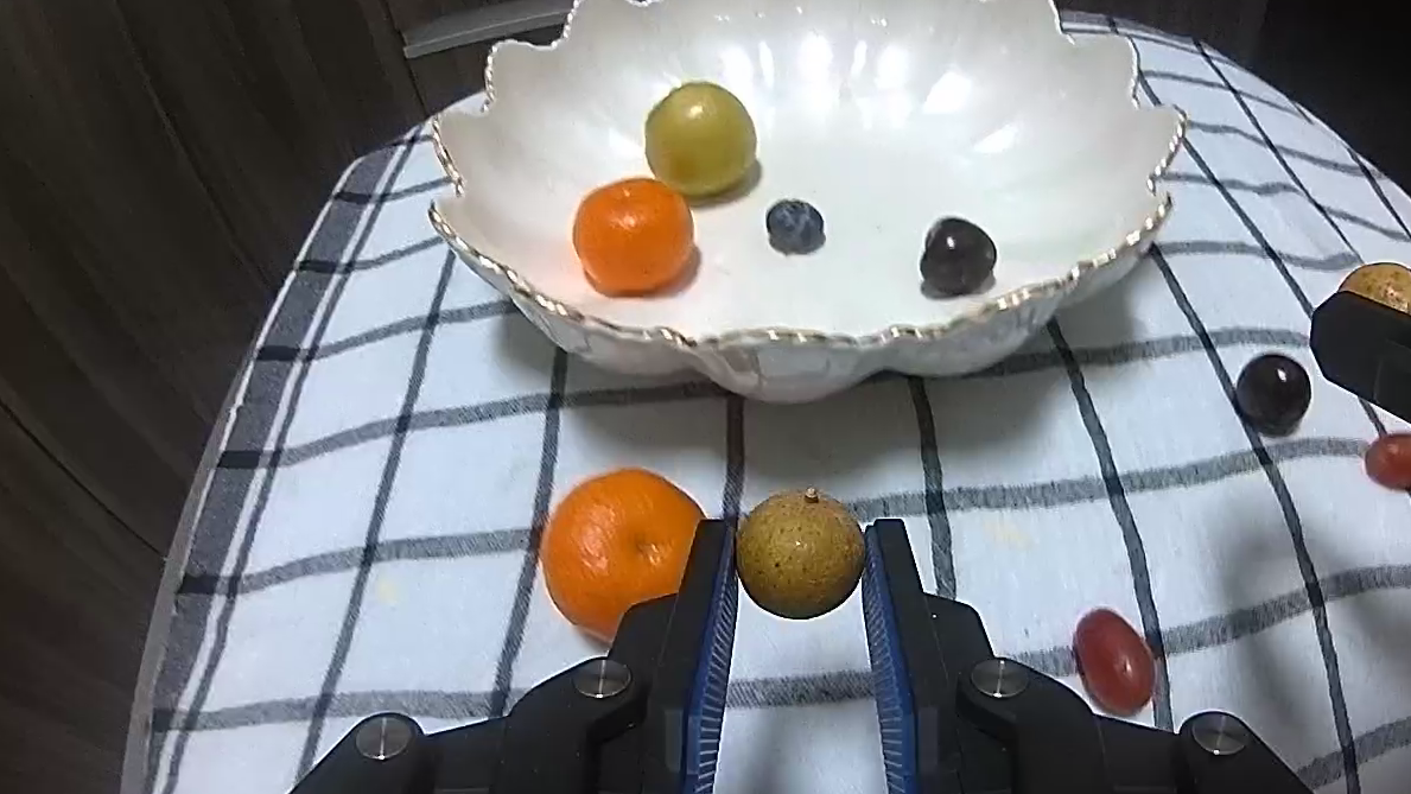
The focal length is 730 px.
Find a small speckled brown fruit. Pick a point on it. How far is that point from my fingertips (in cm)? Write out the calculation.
Where the fingertips would meet: pixel (795, 547), depth ≈ 13.1 cm
Small speckled brown fruit: pixel (801, 554), depth ≈ 10.8 cm
Forward = object depth − fingertip depth = 10.8 − 13.1 = -2.3 cm
Right of the fingertips ≈ 0.1 cm
Down from the fingertips ≈ -0.5 cm
Distance = √(forward² + right² + down²) = √((-2.3)² + 0.1² + (-0.5)²) = 2.4 cm
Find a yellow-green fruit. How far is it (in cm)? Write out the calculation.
Location: (699, 140)
Opposite edges: (648, 163), (753, 122)
Span in pixels = √((753 − 648)² + (163 − 122)²) = 113 px
Actual span ≈ 4.6 cm
Distance from the camera = focal length × actual span ÷ span in pixels = 730 × 4.6 ÷ 113 = 29.7 cm
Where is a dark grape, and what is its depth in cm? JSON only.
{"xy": [1273, 394], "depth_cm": 20.8}
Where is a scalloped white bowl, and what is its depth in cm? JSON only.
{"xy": [1046, 48], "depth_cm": 30.3}
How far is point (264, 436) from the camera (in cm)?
23.3
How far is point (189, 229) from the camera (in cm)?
70.7
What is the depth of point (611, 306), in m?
0.256
